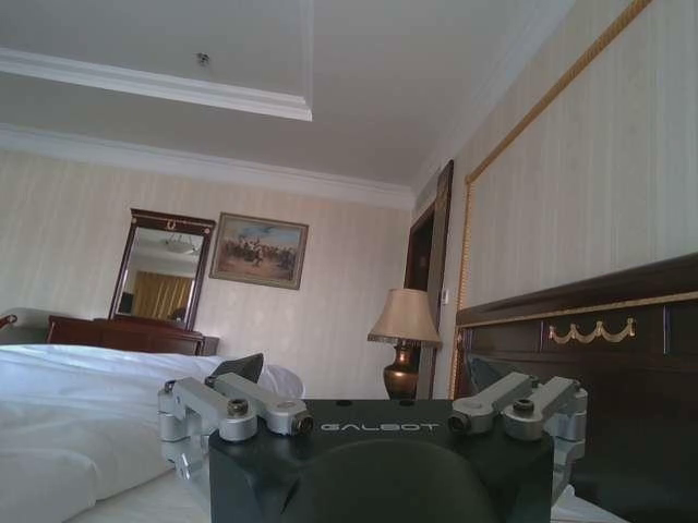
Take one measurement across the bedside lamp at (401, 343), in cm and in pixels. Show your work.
True span ≈ 53.7 cm
Edges: (384, 380), (426, 294)
Span in pixels = √((426 − 384)² + (380 − 294)²) = 96 px
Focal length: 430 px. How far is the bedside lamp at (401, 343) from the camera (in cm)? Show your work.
Distance = focal length × true span ÷ span in pixels = 430 × 53.7 ÷ 96 = 240.5 cm
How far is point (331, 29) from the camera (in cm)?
210.4
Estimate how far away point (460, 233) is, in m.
2.392
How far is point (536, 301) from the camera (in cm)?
132.1
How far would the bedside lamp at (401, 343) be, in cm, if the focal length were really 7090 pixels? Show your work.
Distance = focal length × true span ÷ span in pixels = 7090 × 53.7 ÷ 96 = 3966.0 cm
